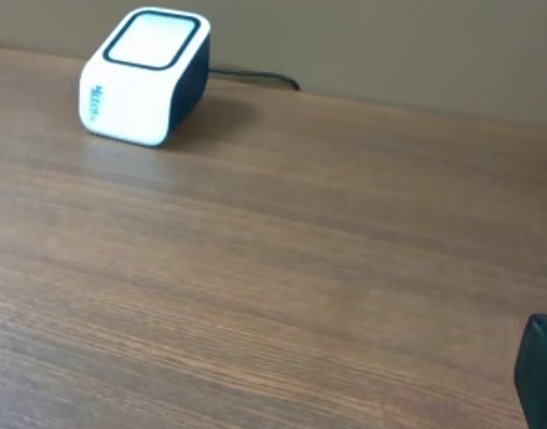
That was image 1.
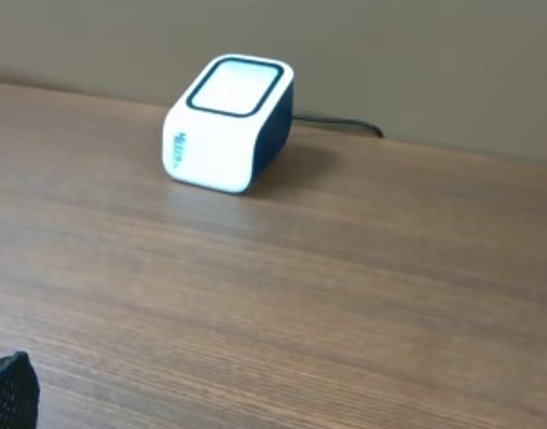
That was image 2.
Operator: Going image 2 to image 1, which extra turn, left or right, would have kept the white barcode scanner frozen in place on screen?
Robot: Left.
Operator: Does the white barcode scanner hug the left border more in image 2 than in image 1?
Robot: No.
